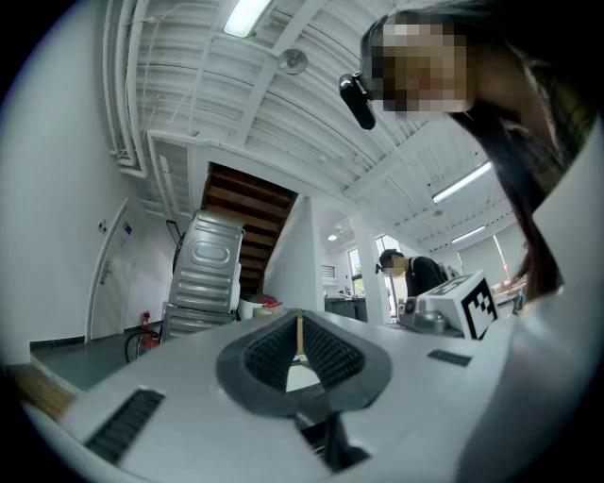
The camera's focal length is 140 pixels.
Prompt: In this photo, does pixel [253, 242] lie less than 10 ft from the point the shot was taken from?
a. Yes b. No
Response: a

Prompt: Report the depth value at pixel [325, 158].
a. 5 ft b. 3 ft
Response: a

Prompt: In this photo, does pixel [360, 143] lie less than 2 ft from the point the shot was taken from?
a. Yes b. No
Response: b

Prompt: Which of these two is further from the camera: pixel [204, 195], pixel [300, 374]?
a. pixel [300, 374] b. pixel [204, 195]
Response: b

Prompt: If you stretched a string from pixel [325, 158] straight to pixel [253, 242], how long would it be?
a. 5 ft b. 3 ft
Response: a

